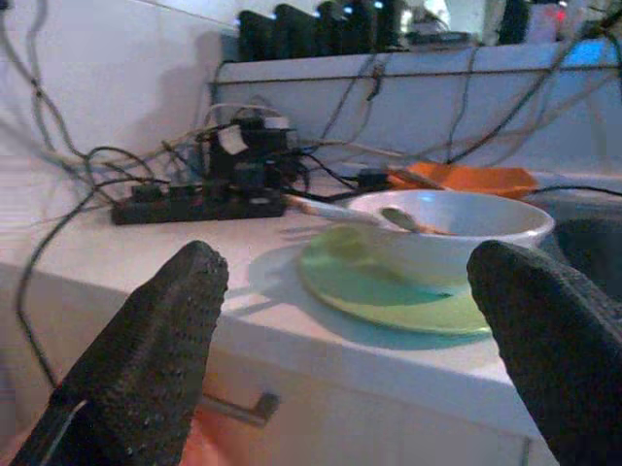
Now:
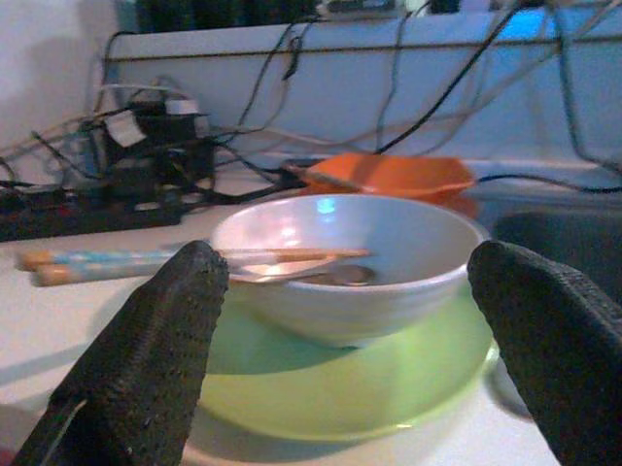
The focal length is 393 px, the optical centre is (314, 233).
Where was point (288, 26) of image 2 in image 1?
[371, 55]
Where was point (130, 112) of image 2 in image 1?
[238, 126]
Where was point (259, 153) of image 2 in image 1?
[338, 163]
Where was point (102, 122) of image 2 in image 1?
[213, 134]
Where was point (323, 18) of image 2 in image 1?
[403, 49]
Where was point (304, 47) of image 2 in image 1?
[387, 72]
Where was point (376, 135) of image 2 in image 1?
[446, 148]
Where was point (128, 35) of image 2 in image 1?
[233, 63]
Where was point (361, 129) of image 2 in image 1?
[432, 143]
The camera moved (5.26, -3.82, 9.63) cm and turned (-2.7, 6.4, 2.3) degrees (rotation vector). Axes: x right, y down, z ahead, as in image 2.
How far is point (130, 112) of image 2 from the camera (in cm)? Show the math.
Same point in image 1: (238, 126)
Lens distortion: small
Corrected for the turn = (238, 126) rotated by (2.7, -6.4, -2.3) degrees = (185, 107)
Disparity in x = 185 - 130 = 55 px
Pixels from centre = 185 - 314 = -129 px
Depth = (focal length * move right - pixels from centre * move ahead) / disparity = (393 * 5.26 - (-129) * 9.63) / 55 = (2067.18 - (-1242.27)) / 55 = 3309.45 / 55 = 60.2 cm
